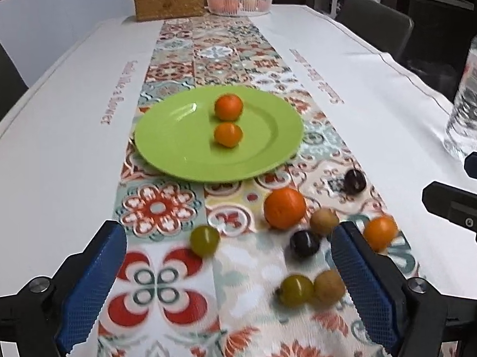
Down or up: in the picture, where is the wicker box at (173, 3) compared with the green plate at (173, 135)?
Up.

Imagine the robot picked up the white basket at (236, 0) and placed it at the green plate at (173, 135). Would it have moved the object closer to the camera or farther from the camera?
Closer.

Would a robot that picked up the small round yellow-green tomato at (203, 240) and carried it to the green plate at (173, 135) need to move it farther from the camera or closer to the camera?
Farther.

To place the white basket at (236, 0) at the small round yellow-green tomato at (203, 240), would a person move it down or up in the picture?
Down.

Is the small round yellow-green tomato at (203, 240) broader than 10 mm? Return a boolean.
True

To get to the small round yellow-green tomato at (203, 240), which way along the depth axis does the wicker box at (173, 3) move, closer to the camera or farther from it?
Closer.

